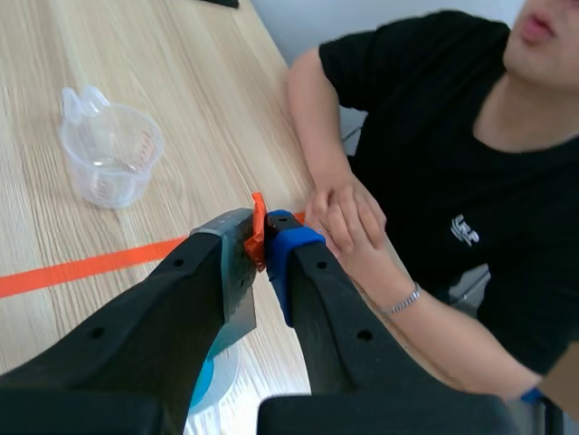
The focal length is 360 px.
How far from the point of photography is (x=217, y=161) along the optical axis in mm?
509

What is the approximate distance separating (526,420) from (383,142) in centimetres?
164.6

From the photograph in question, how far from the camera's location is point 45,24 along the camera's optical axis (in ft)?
1.589

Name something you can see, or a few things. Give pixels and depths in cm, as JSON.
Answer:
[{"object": "small orange-red tag", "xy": [257, 228], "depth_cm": 12.5}]

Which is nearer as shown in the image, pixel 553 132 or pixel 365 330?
pixel 365 330

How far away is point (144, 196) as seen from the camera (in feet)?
1.410

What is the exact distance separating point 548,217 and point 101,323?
1.827 ft

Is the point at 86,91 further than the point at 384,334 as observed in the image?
Yes

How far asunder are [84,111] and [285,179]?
11.23 inches

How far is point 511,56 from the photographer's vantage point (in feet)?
1.333

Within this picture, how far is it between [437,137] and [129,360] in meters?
0.561

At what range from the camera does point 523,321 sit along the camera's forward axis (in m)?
0.479

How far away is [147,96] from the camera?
508mm

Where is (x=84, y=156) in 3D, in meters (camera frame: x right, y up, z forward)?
(-0.237, 0.067, 0.395)

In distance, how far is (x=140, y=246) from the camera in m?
0.396

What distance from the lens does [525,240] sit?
0.495 meters

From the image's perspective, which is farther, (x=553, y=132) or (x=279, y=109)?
(x=279, y=109)

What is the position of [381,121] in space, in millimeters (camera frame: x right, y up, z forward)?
(149, 161, 610)
